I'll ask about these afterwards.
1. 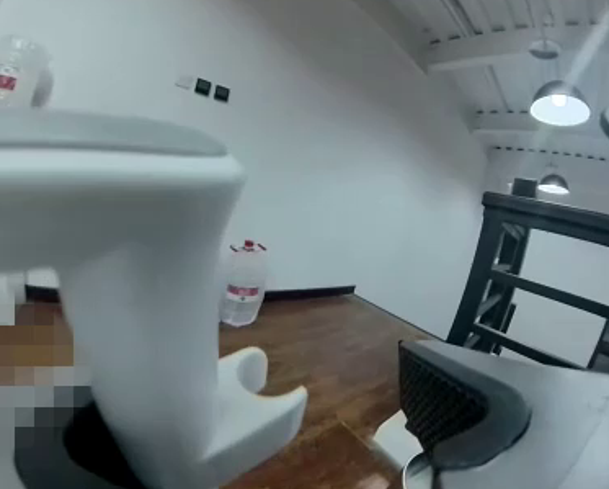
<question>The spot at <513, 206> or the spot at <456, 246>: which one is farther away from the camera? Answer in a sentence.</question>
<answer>The spot at <456, 246>, it's more distant.</answer>
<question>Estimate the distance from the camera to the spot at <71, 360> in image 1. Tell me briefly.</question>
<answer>Somewhere near 0.74 m.</answer>
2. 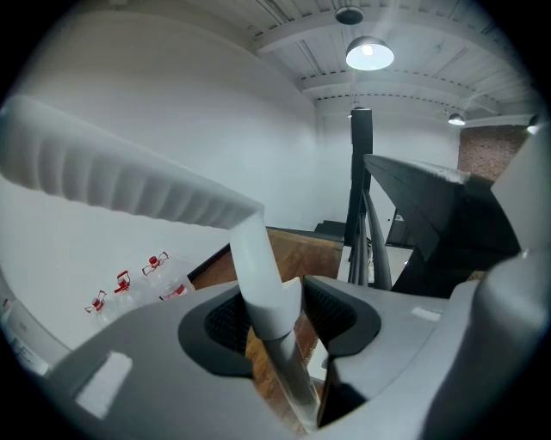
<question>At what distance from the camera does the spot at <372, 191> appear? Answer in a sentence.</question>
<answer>I'd estimate 4.46 m.</answer>
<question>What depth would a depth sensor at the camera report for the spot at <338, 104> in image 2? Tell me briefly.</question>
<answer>Estimated at 3.62 m.</answer>
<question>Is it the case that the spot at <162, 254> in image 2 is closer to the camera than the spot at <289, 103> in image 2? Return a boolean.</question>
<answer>true</answer>
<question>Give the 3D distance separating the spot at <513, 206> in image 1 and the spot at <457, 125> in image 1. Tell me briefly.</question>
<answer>Looks like 3.66 m.</answer>
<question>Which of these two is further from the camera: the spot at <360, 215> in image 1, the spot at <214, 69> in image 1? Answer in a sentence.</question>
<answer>The more distant is the spot at <360, 215> in image 1.</answer>
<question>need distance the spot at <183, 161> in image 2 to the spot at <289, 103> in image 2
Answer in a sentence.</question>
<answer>That's roughly 2.64 m.</answer>
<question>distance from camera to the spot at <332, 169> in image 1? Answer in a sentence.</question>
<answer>That's 2.00 m.</answer>
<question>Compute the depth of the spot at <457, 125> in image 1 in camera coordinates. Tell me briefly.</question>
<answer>Roughly 3.29 m from the viewpoint.</answer>
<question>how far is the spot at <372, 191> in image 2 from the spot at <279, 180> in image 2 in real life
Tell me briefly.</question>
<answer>About 4.29 m apart.</answer>
